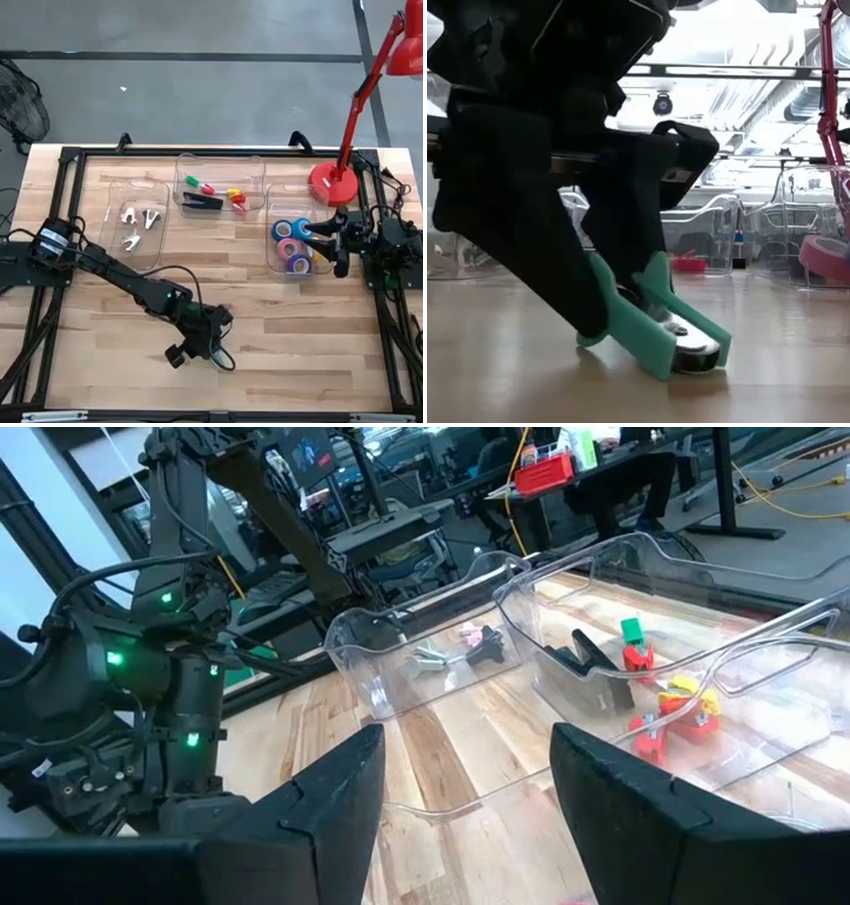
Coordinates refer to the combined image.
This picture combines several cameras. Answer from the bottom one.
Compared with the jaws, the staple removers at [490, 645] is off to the right.
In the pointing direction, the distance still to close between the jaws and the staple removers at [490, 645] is 0.380 m.
